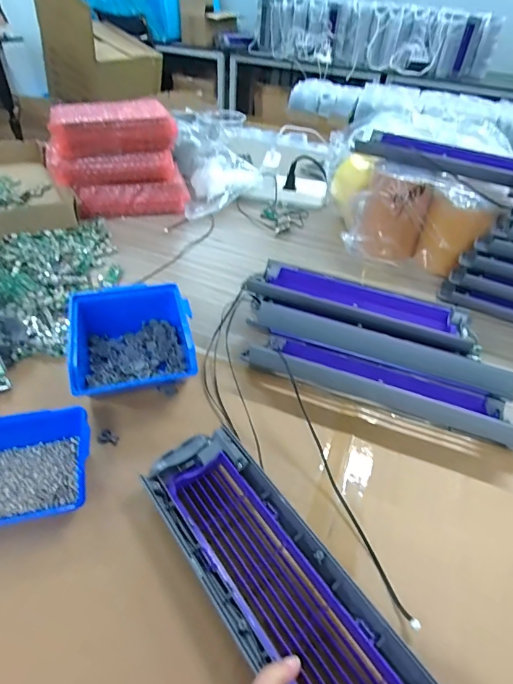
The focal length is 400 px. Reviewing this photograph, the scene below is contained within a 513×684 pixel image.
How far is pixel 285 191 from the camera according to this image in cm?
82.5

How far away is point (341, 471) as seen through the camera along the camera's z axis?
36.6 centimetres

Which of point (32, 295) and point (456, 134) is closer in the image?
point (32, 295)

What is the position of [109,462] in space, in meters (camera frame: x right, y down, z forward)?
(-0.133, 0.109, 0.362)

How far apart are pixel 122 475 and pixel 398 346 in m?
0.325

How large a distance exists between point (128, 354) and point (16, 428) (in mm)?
142

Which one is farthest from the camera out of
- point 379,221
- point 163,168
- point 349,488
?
point 163,168

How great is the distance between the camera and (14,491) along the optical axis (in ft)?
1.051

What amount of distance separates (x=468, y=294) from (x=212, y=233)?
428 millimetres

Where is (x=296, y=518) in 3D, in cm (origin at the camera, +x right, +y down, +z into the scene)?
(3.1, 13.6, 30.9)

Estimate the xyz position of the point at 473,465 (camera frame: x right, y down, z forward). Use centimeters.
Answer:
(20.7, 11.8, 38.3)

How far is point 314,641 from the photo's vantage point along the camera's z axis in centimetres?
26.9

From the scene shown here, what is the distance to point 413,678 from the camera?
0.799 feet

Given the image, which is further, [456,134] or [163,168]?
[456,134]

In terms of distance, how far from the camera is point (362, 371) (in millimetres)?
478

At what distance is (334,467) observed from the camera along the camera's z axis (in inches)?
14.52

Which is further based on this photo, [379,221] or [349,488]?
[379,221]

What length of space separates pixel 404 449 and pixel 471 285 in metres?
0.297

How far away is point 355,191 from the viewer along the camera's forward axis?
693 mm

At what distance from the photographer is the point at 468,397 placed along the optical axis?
43.6 centimetres

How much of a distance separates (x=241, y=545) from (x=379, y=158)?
61.0 cm

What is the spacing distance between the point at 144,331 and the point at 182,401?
10.6cm

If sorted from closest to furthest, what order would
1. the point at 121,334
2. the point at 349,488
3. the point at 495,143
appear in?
1. the point at 349,488
2. the point at 121,334
3. the point at 495,143
